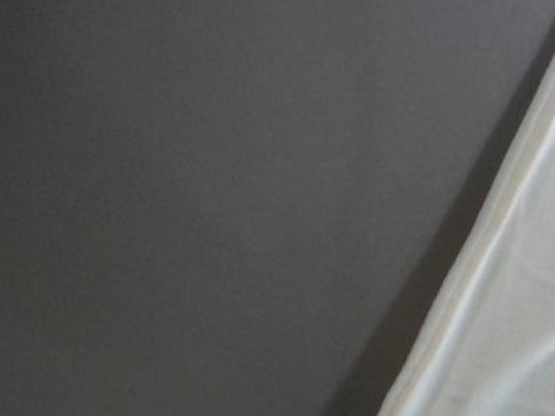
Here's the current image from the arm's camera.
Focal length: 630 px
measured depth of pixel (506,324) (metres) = 0.170
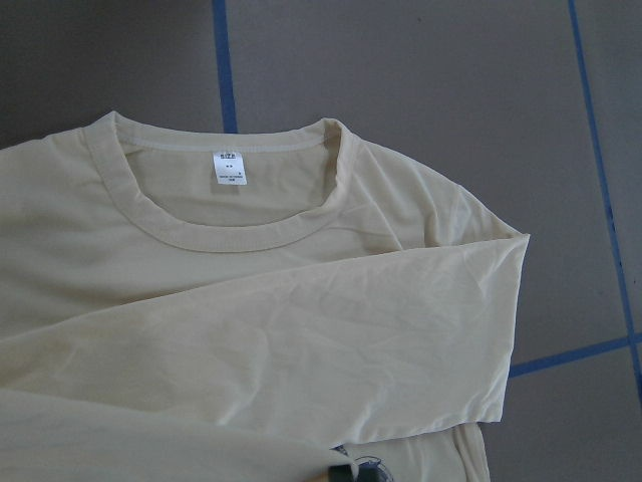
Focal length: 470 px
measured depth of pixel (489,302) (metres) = 0.389
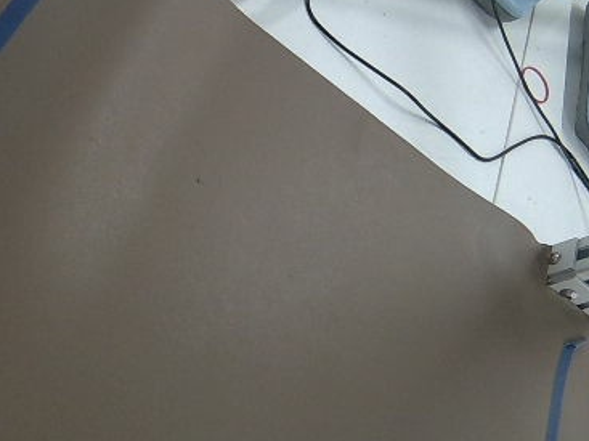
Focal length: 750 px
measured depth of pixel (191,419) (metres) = 0.343
